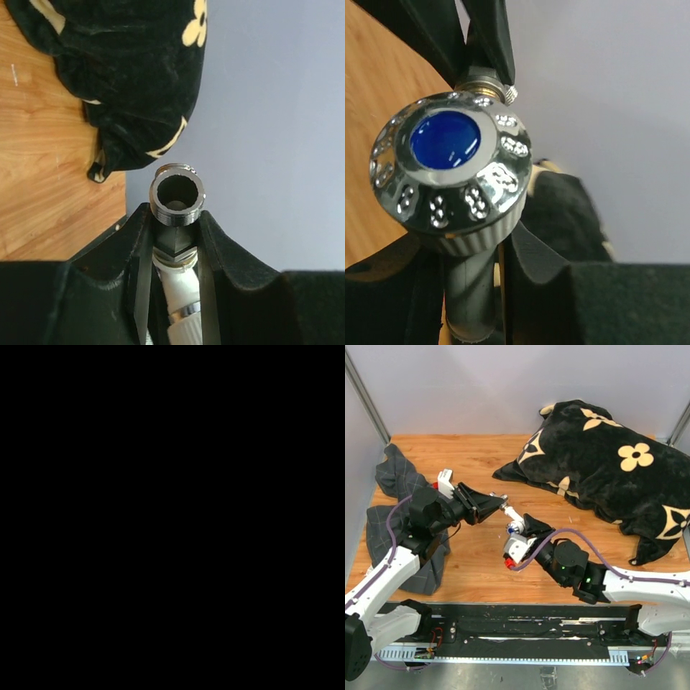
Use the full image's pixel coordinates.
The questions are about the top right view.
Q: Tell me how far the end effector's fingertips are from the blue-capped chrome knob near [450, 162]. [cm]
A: Around 7.9 centimeters
